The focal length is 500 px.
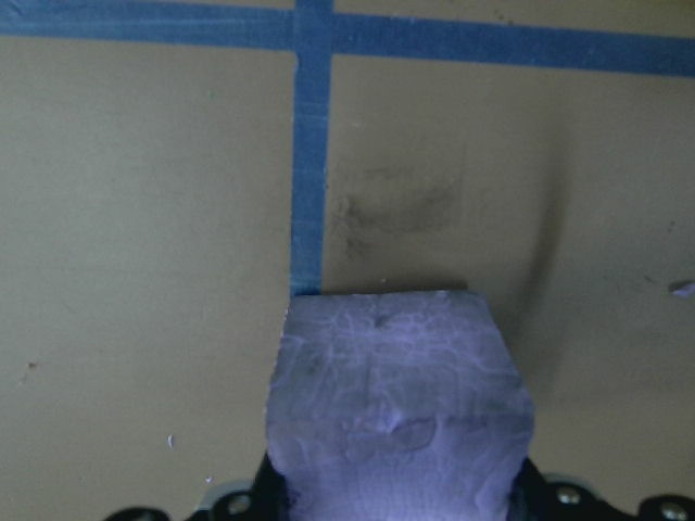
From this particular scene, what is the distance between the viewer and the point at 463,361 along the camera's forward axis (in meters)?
0.130

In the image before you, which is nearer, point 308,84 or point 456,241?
point 308,84

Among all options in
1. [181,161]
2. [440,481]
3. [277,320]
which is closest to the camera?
[440,481]

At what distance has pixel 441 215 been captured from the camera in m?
0.155

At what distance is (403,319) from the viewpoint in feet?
0.485

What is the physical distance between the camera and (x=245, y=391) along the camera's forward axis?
0.589ft

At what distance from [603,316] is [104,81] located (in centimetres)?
17.1

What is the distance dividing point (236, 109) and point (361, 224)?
4.9cm

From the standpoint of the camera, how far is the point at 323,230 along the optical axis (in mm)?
156

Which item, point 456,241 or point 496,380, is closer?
point 496,380

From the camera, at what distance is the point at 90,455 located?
0.189 meters

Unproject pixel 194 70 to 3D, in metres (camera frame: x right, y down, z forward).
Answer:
(-0.042, -0.051, 0.136)

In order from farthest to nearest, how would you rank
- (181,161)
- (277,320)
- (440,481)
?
(277,320), (181,161), (440,481)

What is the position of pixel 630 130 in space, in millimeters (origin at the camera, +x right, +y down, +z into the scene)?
(81, -38, 146)

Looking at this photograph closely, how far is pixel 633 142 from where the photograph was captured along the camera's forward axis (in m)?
0.148

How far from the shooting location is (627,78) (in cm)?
14.0

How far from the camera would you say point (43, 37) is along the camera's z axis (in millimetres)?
131

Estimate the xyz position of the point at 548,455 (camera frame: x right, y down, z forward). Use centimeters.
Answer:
(7.8, 7.7, 19.7)

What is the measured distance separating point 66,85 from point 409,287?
0.115 metres

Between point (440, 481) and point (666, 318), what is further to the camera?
point (666, 318)

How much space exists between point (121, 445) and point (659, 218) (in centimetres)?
20.3

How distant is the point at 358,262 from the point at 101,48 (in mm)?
93

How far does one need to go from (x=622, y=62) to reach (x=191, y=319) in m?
0.151
